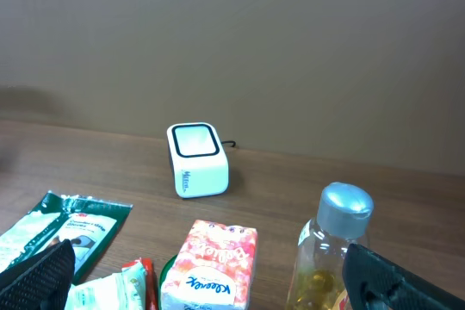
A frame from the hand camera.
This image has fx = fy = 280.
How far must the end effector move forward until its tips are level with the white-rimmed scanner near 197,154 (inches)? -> 13.5
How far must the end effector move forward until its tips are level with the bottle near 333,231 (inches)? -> 2.7
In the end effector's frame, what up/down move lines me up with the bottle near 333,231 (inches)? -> 1.9 down
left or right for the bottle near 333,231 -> right
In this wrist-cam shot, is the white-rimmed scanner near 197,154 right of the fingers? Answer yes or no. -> no
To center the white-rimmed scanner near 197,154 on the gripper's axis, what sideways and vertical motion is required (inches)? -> 0.8 to the left; 4.7 down
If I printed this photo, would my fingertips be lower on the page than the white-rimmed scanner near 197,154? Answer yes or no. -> yes
